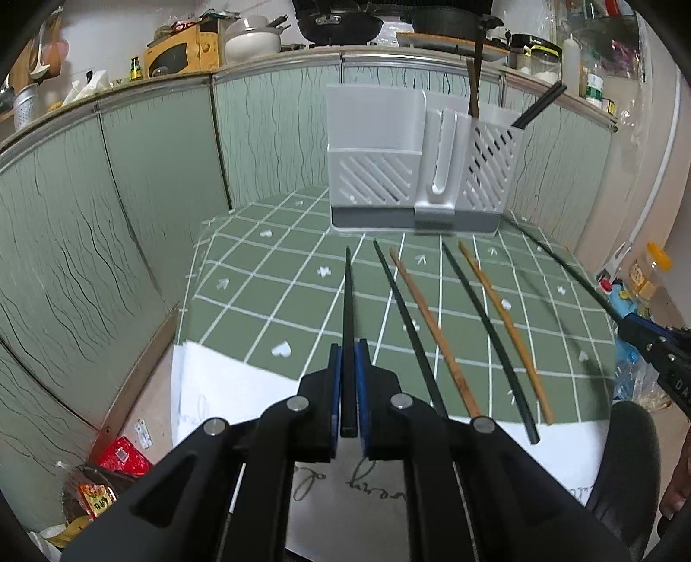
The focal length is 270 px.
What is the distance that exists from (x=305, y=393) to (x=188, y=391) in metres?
0.15

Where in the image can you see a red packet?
(123,454)

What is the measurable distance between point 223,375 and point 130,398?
0.68m

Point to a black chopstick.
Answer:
[348, 303]

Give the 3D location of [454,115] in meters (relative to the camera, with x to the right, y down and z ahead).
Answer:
(0.119, -0.190, 0.228)

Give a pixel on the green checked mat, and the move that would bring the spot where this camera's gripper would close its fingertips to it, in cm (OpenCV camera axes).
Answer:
(277, 303), offset (-6.4, -2.1, 11.4)

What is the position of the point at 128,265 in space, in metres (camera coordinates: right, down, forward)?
(-0.566, -0.061, 0.518)

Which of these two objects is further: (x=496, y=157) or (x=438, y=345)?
(x=496, y=157)

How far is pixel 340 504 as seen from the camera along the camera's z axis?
0.395 feet

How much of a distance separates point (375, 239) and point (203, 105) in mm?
801

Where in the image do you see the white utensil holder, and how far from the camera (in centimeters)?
(415,160), 26.5 centimeters

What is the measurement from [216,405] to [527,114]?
432 mm

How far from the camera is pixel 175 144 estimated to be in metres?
0.58

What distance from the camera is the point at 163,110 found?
1.571ft

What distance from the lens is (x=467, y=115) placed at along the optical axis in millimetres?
226

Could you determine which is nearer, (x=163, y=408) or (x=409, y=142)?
(x=409, y=142)

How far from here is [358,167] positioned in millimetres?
271

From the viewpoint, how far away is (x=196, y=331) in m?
0.22

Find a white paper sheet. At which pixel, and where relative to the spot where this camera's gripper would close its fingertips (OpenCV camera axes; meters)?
[242,402], offset (-0.075, 0.048, 0.040)

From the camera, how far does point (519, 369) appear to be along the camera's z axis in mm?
185

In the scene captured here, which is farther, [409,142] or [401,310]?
[409,142]

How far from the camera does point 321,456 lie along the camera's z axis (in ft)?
0.22
